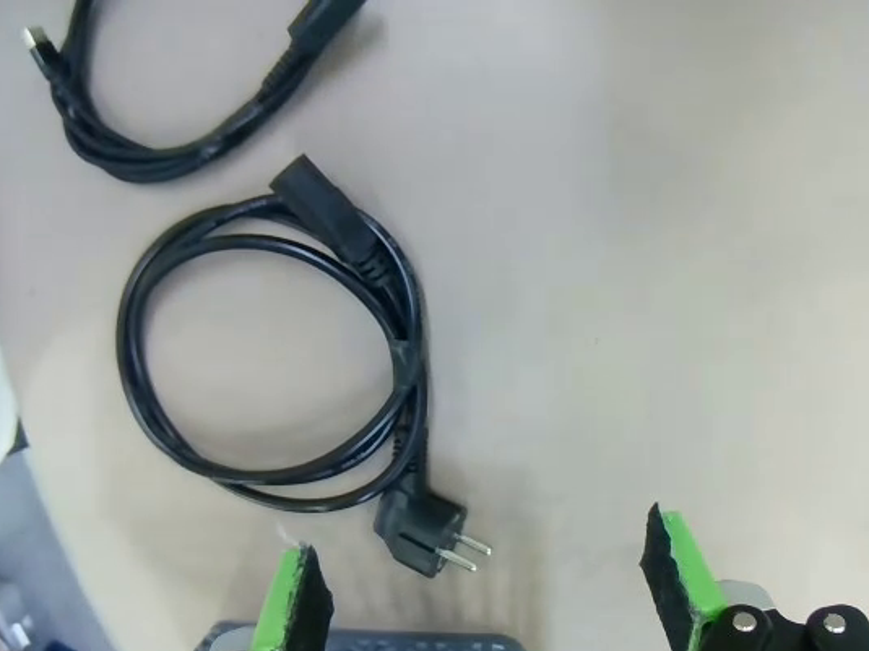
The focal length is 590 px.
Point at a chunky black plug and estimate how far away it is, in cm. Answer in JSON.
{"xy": [419, 523], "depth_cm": 25.2}
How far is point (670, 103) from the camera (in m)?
0.210
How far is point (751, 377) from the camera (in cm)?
24.9
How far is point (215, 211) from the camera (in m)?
0.229
